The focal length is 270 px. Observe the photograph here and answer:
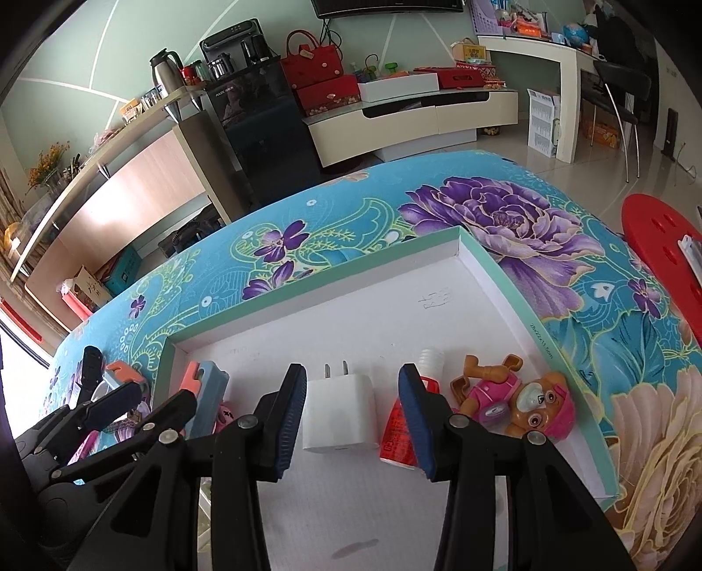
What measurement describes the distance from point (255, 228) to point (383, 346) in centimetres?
24.0

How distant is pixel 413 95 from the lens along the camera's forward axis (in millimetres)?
1020

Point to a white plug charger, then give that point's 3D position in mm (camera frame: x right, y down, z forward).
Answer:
[337, 412], at (-7, 61, 141)

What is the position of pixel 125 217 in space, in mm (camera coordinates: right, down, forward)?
(-1251, -471, 1057)

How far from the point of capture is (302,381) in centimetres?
11.4

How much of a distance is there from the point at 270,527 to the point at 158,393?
14.7cm

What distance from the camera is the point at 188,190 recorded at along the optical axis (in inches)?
44.57

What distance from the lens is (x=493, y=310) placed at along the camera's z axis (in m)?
0.181

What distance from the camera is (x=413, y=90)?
1.015 m

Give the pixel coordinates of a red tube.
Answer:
[397,435]

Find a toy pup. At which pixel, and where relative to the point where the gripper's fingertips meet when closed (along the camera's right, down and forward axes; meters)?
(521, 395), offset (0.089, 0.013, -0.015)

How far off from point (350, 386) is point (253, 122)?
1153mm

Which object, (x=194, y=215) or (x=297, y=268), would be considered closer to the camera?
(x=297, y=268)

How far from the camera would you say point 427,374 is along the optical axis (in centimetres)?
15.0

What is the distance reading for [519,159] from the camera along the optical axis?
1109 millimetres

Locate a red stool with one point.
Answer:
[663,236]

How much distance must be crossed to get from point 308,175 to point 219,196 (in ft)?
1.477

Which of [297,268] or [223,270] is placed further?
[223,270]

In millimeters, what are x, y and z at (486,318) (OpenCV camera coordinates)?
(101, 12, 180)

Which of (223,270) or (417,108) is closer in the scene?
(223,270)

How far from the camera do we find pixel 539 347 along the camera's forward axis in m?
0.137
